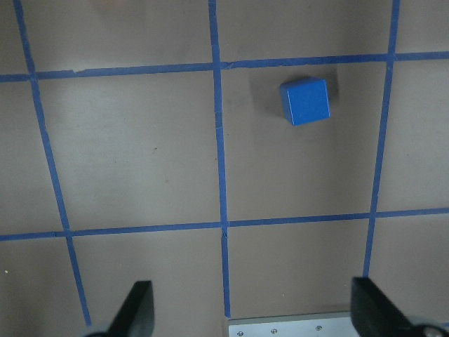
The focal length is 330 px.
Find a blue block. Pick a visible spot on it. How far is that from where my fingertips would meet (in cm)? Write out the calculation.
Where the fingertips would meet: at (249, 286), depth ~ 16.0 cm
Blue block: at (304, 96), depth ~ 40.6 cm
Ahead = object depth - fingertip depth = 40.6 - 16.0 = 24.6 cm
Right of the fingertips ~ 8.6 cm
Down from the fingertips ~ -14.7 cm
Total distance = sqrt(ahead**2 + right**2 + down**2) = sqrt(24.6**2 + 8.6**2 + (-14.7)**2) = 29.9 cm
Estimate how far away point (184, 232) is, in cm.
51.7
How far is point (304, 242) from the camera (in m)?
0.532
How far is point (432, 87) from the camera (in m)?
0.458
